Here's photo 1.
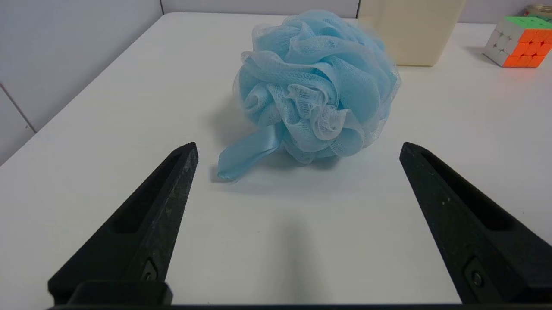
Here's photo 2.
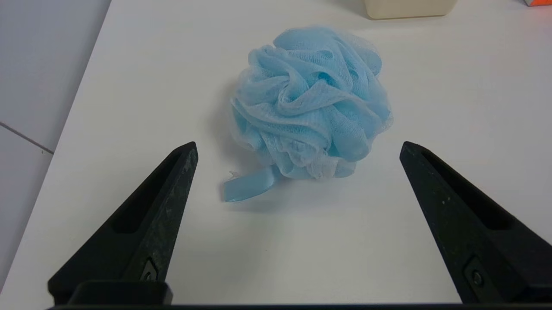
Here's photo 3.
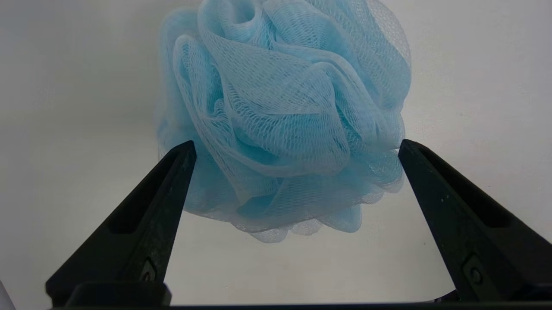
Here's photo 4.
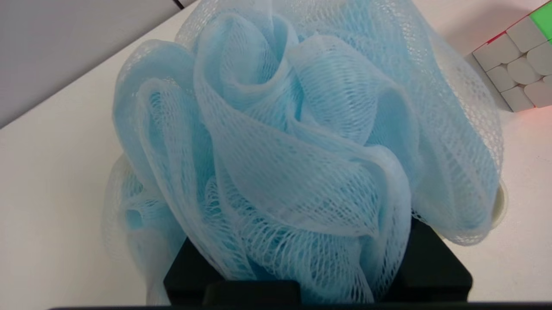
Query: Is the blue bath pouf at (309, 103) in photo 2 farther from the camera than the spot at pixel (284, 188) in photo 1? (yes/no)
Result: No
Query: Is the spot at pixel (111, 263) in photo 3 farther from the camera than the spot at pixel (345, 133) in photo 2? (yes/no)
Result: No
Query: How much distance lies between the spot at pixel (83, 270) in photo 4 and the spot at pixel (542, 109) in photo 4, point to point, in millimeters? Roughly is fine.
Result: 401
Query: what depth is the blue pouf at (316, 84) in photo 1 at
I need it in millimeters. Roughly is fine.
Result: 185
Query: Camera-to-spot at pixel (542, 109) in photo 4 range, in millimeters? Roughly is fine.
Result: 208
